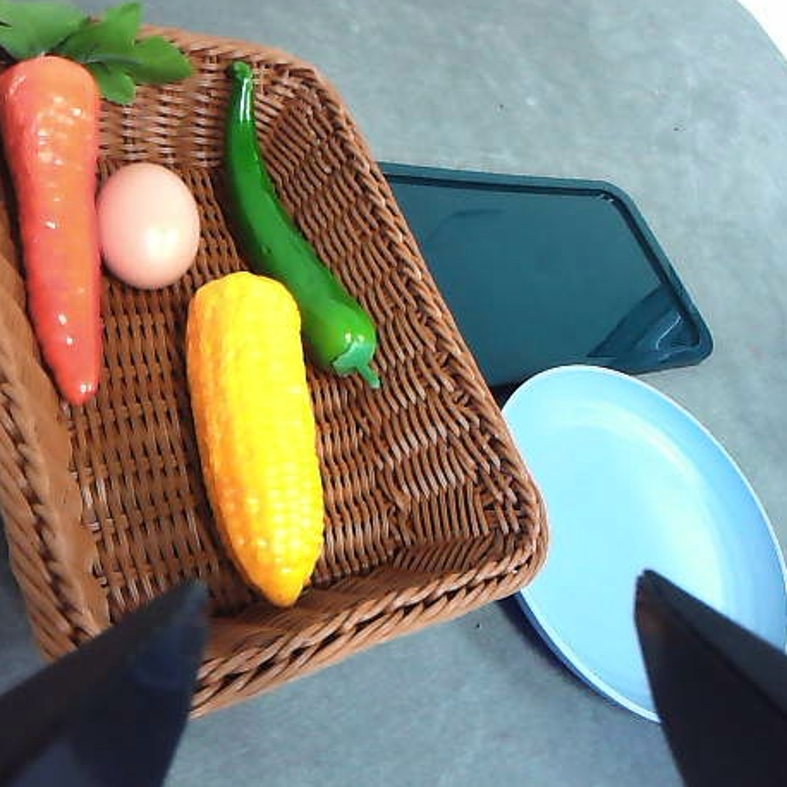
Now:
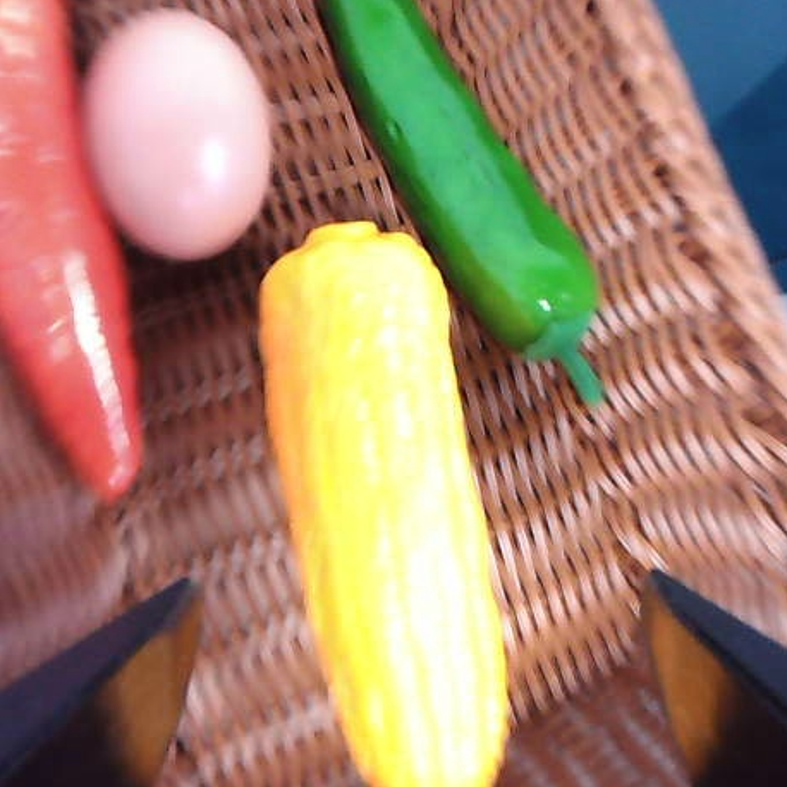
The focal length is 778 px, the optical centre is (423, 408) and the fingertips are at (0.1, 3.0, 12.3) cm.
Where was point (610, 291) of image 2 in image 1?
[383, 347]
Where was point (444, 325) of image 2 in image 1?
[299, 325]
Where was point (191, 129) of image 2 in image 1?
[160, 217]
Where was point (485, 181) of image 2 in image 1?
[317, 278]
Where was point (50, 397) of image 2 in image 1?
[54, 335]
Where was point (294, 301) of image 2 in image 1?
[219, 297]
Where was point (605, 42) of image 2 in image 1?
[380, 226]
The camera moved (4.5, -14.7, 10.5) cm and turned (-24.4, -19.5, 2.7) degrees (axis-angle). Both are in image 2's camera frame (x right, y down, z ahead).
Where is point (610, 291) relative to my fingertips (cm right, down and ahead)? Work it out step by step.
Match in image 1: (383, 347)
Lens distortion: small
With the camera's turn undone = (383, 347) rotated by (24.4, 19.5, -2.7) degrees = (660, -41)
Shift in y = -41 - 291 = -332 px
Pixels from centre = -41 - 408 = -449 px
Depth = (focal length * move down - pixels from centre * move ahead) / shift = (778 * (-14.7) - (-449) * 10.5) / (-332) = (-11436.6 - (-4714.5)) / (-332) = -6722.1 / (-332) = 20.2 cm
Right of the camera = (x - centre x) * depth / focal length = (610 - 423) * 20.2 / 778 = 4.9 cm
Down from the camera = (y - centre y) * depth / focal length = (291 - 408) * 20.2 / 778 = -3.0 cm
From the fingertips = (right, down, depth) - fingertips = (4.9, -3.0, 20.2) - (0.1, 3.0, 12.3) = (4.8, -6.0, 7.9) cm
Between the fingers? no
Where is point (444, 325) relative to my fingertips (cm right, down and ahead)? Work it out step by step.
Match in image 1: (299, 325)
Lens distortion: small
With the camera's turn undone = (299, 325) rotated by (24.4, 19.5, -2.7) degrees = (559, -54)
Shift in y = -54 - 325 = -379 px
Pixels from centre = -54 - 408 = -462 px
Depth = (focal length * move down - pixels from centre * move ahead) / shift = (778 * (-14.7) - (-462) * 10.5) / (-379) = (-11436.6 - (-4851)) / (-379) = -6585.6 / (-379) = 17.4 cm
Right of the camera = (x - centre x) * depth / focal length = (444 - 423) * 17.4 / 778 = 0.5 cm
Down from the camera = (y - centre y) * depth / focal length = (325 - 408) * 17.4 / 778 = -1.9 cm
From the fingertips = (right, down, depth) - fingertips = (0.5, -1.9, 17.4) - (0.1, 3.0, 12.3) = (0.4, -4.9, 5.1) cm
Between the fingers? no
